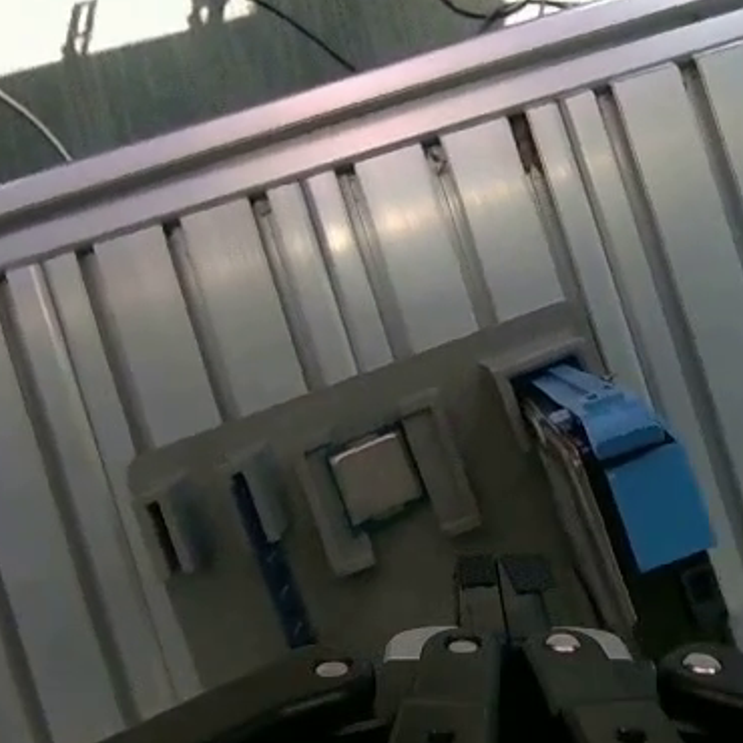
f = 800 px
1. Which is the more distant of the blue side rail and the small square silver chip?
It would be the small square silver chip.
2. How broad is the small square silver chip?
Just about 3.2 centimeters.
